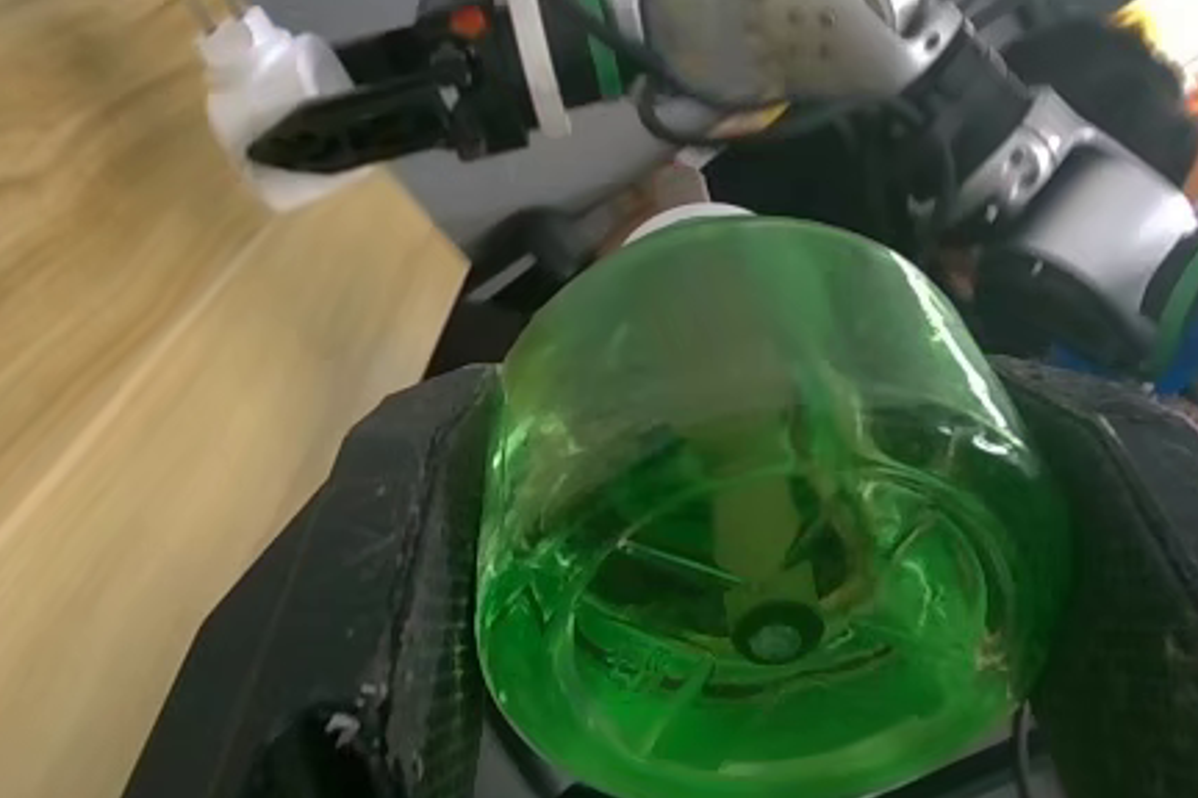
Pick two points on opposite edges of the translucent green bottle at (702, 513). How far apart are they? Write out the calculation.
Physical span ≈ 4.0 cm
Edges: (488, 505), (1067, 528)
Apparent span = √((1067 − 488)² + (528 − 505)²) = 579 px
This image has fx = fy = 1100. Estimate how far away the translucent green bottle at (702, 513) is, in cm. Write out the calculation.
Depth = focal length × physical span / apparent span = 1100 × 4.0 / 579 = 7.6 cm
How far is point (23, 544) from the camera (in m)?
0.311
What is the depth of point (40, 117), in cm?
41.4
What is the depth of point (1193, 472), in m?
0.072
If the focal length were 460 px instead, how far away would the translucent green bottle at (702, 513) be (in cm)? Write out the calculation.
Depth = focal length × physical span / apparent span = 460 × 4.0 / 579 = 3.2 cm
